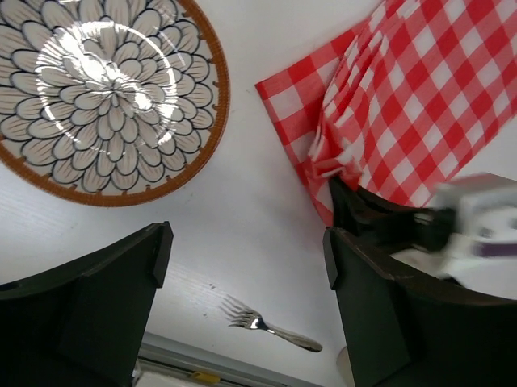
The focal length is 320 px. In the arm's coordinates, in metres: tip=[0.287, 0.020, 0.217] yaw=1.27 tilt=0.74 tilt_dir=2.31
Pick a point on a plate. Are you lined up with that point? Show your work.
Plate: pixel (105, 97)
Where the gripper would land if lowered straight down: (175, 169)
Error right in the picture ≈ -0.056 m
Error up in the picture ≈ 0.068 m
Picture right, in the arm's axes = (cos(yaw), sin(yaw)) = (cos(1.27), sin(1.27)) = (0.296, 0.955)
Picture up, in the arm's axes = (-sin(yaw), cos(yaw)) = (-0.955, 0.296)
Move = error right × picture right + error up × picture up = -0.056 × (0.296, 0.955) + 0.068 × (-0.955, 0.296) = (-0.082, -0.033) m
New position = tip + move = (0.287, 0.020) + (-0.082, -0.033) = (0.205, -0.013) m
Length of the move = √((-0.082)² + (-0.033)²) = 0.088 m
Lined up (within 0.02 m)? 0.088 ≥ 0.02, so no
